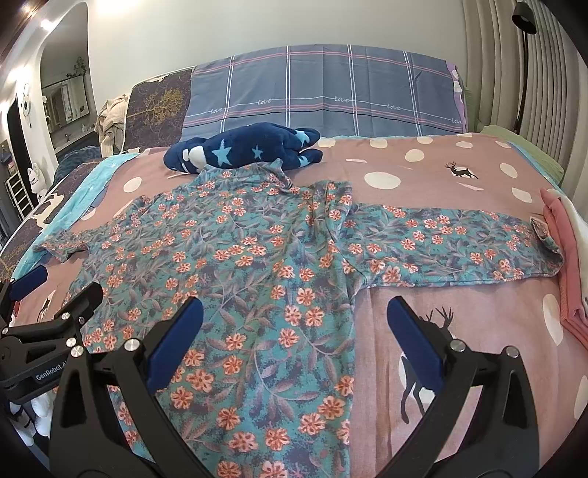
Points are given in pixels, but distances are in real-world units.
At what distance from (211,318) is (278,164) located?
276mm

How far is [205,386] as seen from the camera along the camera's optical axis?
0.453 feet

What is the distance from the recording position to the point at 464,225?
0.25 metres

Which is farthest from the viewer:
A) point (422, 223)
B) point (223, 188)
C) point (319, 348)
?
point (223, 188)

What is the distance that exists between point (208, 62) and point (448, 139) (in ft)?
4.17

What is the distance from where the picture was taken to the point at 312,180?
1.298 feet

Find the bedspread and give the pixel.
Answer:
(459, 177)

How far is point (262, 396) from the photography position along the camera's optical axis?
0.437 ft

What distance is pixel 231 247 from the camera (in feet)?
0.91

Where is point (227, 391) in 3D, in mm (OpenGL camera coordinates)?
(-50, -118, -133)

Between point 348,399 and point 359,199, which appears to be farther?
point 359,199

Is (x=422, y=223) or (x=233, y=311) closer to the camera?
(x=233, y=311)

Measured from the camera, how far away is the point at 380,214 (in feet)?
0.98

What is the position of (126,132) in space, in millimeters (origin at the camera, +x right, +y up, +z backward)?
(-1006, 607, -972)

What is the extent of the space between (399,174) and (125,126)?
1.44 metres

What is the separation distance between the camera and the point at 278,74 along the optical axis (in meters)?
0.89

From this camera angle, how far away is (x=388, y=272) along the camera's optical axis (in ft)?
0.70

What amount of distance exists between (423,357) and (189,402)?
0.17 meters
